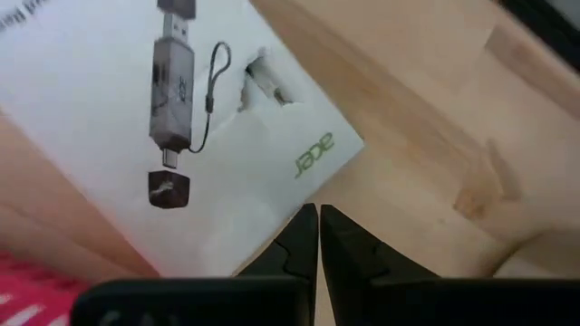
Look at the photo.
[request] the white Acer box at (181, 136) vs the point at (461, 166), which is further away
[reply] the point at (461, 166)
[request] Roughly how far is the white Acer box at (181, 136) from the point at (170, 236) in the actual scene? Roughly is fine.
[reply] around 4 cm
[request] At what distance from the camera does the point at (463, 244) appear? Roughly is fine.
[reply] around 15 cm
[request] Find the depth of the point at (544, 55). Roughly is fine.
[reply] around 17 cm
